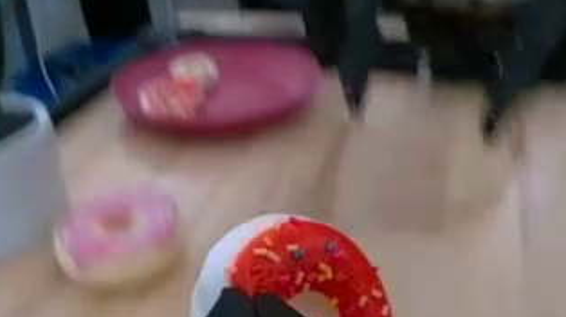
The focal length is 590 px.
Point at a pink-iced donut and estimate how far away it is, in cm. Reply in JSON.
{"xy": [116, 240], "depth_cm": 34.0}
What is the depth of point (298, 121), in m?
0.52
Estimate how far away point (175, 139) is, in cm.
51.2
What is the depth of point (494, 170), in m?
0.42
